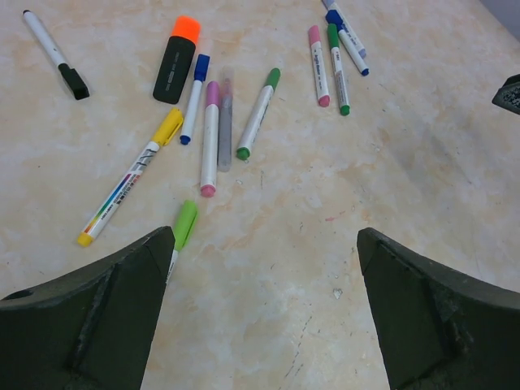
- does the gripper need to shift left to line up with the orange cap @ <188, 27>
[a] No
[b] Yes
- b
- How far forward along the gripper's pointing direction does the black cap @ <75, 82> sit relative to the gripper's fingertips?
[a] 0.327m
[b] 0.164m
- b
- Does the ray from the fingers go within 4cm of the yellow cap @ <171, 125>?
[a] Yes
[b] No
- b
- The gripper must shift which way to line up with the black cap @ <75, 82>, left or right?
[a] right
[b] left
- b
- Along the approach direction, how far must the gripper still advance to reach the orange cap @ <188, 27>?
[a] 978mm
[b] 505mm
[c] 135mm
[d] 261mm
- d
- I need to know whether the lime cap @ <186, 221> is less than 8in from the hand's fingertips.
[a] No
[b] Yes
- b
